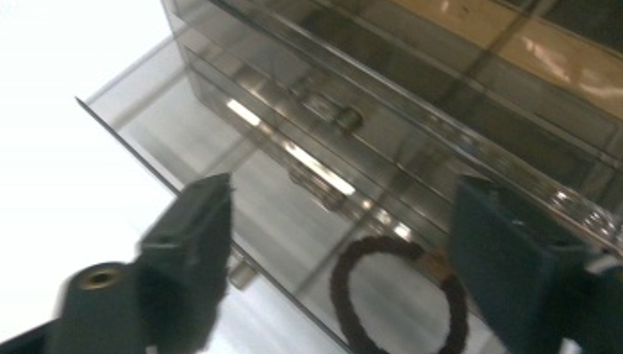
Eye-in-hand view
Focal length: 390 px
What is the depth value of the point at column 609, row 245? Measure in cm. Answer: The camera is 11.6 cm from the point at column 609, row 245.
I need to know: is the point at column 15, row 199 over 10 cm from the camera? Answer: Yes.
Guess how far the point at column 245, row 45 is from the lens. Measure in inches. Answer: It's 7.3 in away.
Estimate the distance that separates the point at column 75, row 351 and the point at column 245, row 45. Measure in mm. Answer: 160 mm
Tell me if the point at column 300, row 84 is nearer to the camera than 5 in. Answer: No.
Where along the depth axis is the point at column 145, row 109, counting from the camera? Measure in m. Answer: Estimated at 0.273 m.
